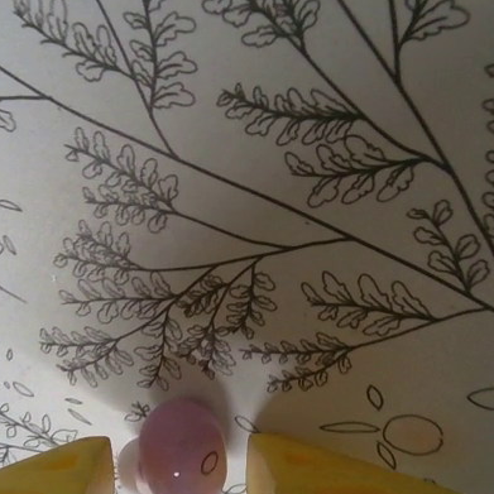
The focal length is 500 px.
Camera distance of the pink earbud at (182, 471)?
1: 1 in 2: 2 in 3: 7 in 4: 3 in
4
